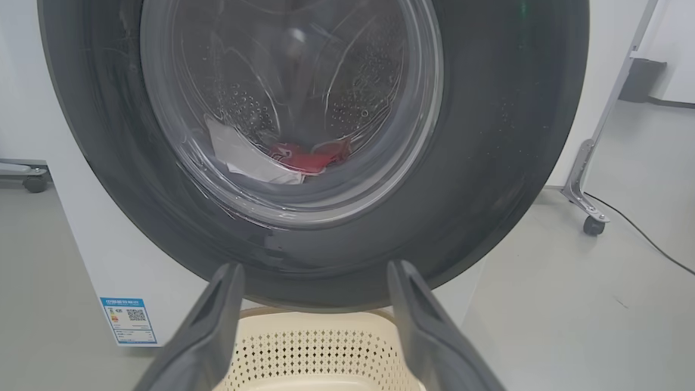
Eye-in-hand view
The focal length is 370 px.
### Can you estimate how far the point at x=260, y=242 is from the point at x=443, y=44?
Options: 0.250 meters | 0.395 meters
0.250 meters

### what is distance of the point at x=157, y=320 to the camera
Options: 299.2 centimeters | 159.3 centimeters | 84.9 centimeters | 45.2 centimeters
45.2 centimeters

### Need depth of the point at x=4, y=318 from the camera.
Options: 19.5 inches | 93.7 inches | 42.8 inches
19.5 inches

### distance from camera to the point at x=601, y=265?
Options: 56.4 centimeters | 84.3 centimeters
84.3 centimeters

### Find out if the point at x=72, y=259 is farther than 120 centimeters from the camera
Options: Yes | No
No

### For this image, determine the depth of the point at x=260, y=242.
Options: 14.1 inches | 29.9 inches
14.1 inches

